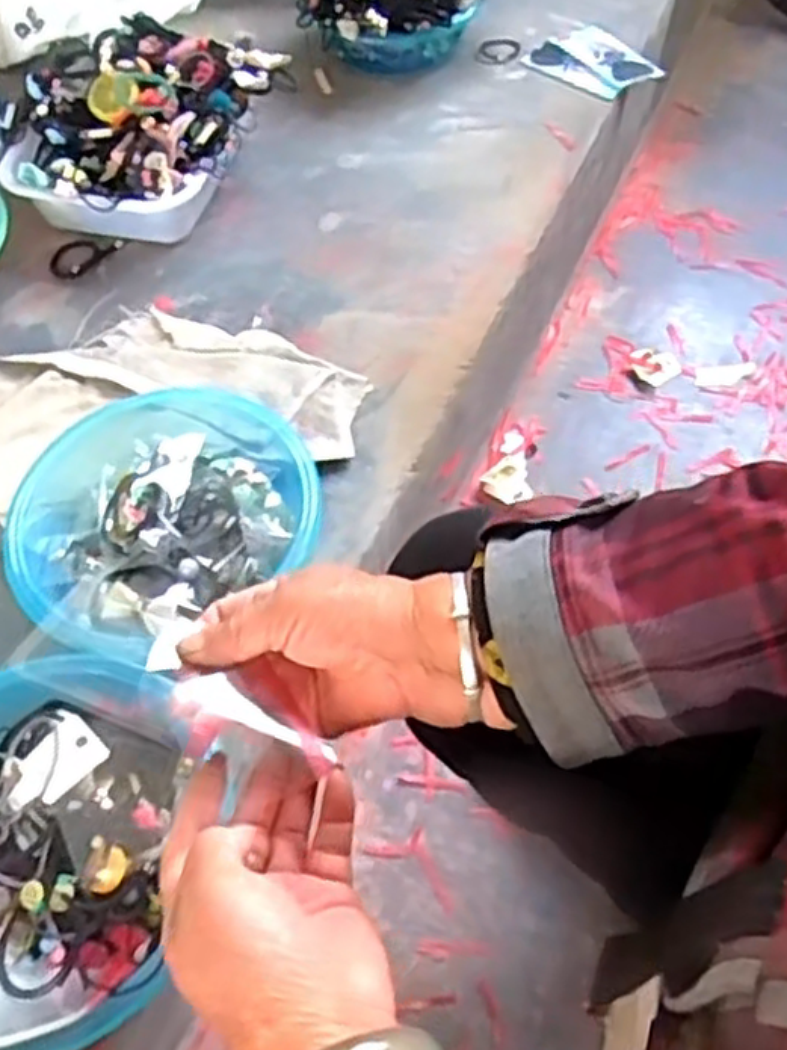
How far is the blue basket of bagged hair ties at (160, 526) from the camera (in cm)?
74.3
